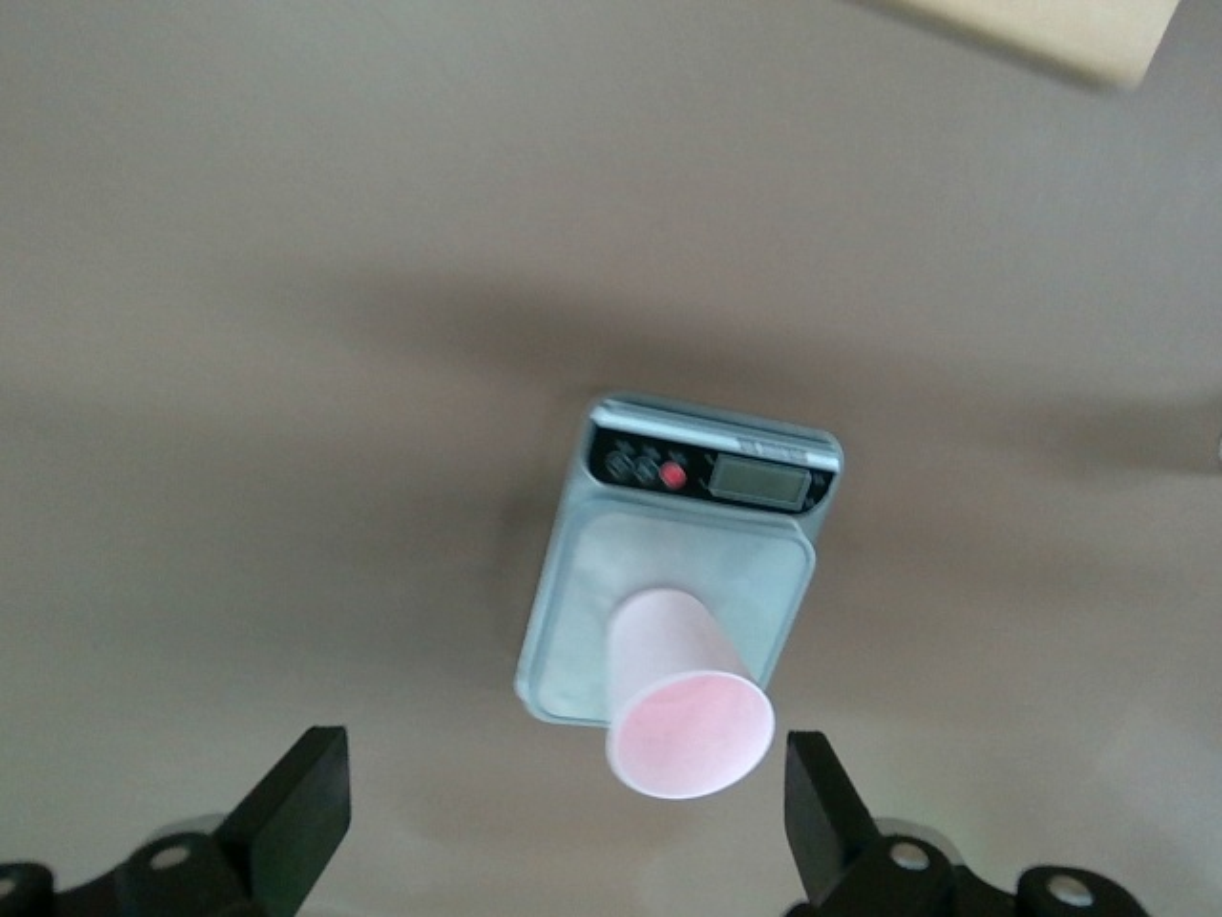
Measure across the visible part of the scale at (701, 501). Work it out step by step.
Actual size ~ 14.7 cm
Edge pixels: (549, 541), (799, 605)
Size in the image = sqrt((799 - 549)**2 + (605 - 541)**2) = 258 px
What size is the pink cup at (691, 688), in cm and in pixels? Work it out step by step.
Actual size ~ 10.0 cm
Edge pixels: (691, 597), (691, 797)
Size in the image = 797 - 597 = 200 px
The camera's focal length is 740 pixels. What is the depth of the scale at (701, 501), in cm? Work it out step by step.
Distance = focal length * actual size / size in the image = 740 * 14.7 / 258 = 42.2 cm
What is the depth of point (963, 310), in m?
0.395
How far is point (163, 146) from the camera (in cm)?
30.4
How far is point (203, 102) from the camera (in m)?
0.300
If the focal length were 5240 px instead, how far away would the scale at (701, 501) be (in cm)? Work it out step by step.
Distance = focal length * actual size / size in the image = 5240 * 14.7 / 258 = 298.6 cm
